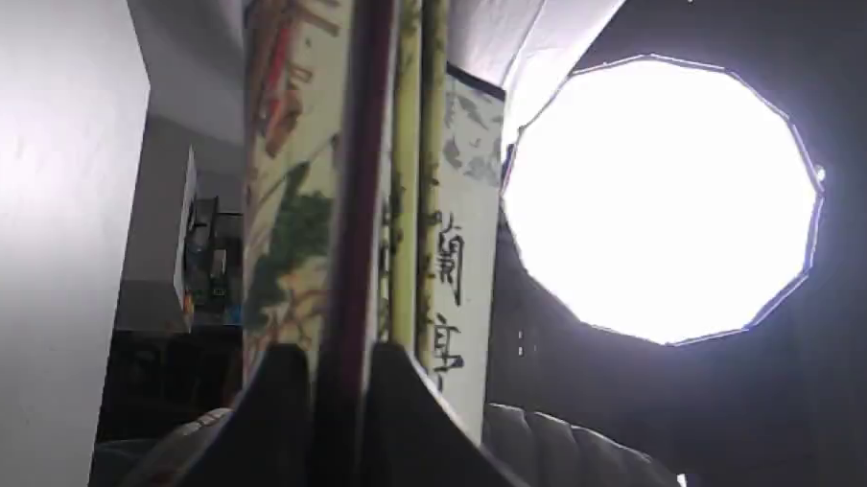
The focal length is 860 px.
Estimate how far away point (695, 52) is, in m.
4.075
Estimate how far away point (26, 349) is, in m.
0.409
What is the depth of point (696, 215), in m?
2.870
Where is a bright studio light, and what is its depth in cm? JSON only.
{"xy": [658, 198], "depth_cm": 288.6}
